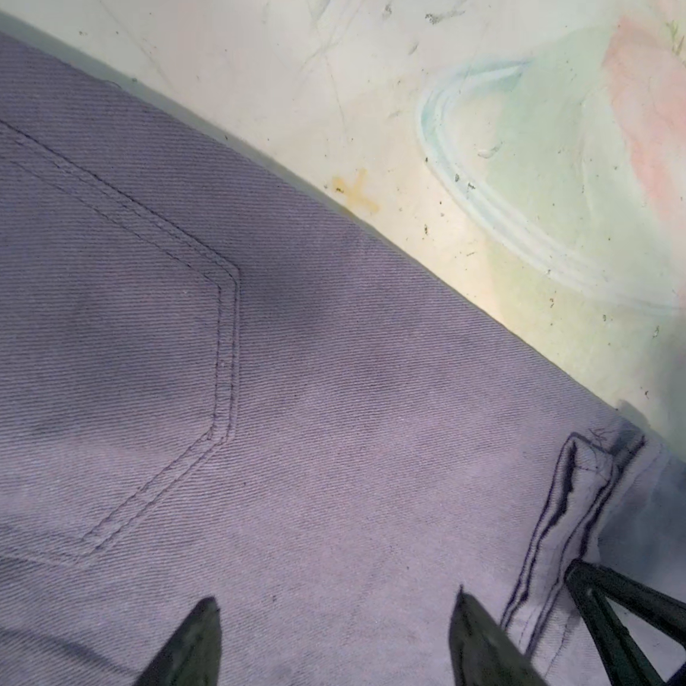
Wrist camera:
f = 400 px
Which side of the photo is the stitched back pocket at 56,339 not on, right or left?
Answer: Right.
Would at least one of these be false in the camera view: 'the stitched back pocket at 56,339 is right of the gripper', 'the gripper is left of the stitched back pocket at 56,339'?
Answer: Yes.
